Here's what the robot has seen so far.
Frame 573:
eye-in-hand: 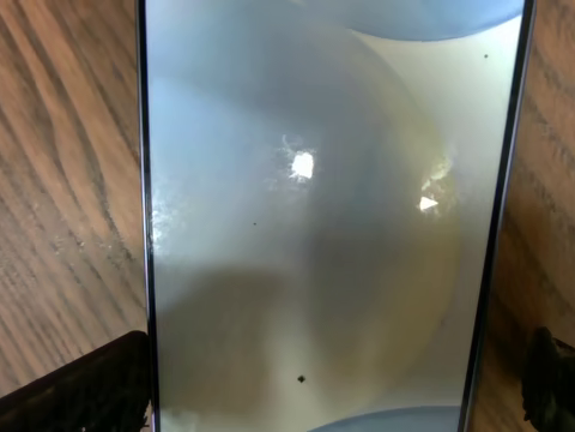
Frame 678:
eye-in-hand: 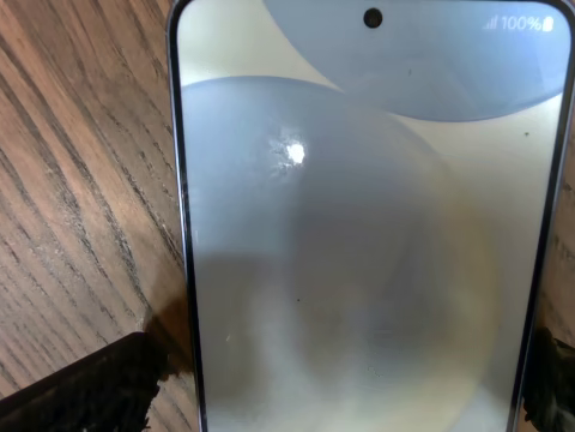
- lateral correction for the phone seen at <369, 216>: 6 millimeters to the right
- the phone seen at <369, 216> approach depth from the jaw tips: 5 millimeters
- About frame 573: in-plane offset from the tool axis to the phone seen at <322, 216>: 4 millimeters to the left, 34 millimeters up
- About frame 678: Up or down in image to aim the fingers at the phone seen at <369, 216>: up
